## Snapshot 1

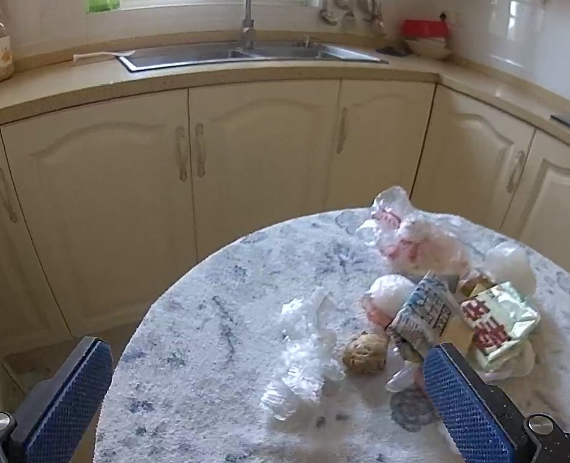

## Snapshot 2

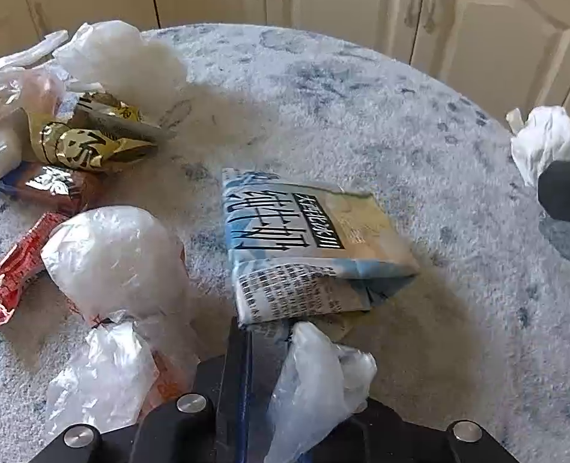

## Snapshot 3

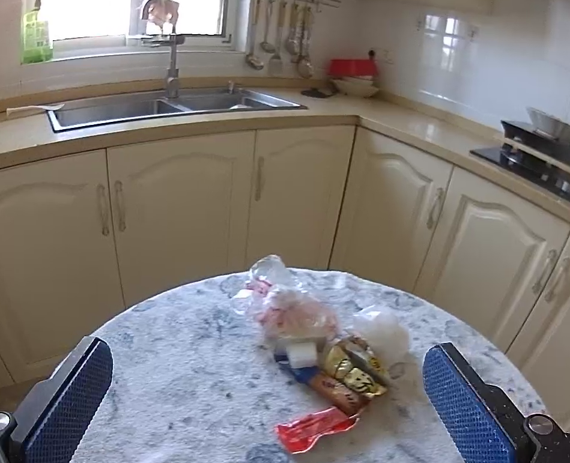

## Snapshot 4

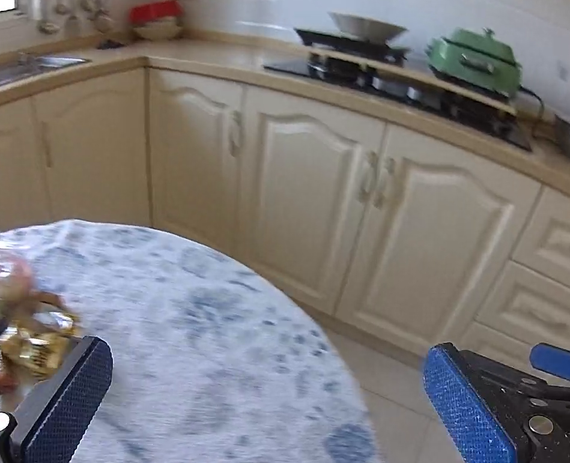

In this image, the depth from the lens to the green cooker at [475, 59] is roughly 78.4 cm.
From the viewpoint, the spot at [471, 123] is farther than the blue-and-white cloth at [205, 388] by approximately 59.4 cm.
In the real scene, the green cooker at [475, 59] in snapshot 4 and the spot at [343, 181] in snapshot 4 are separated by 48.5 cm, point to point.
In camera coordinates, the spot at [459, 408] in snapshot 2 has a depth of 11.8 cm.
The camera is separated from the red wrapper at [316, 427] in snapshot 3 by 31.3 cm.
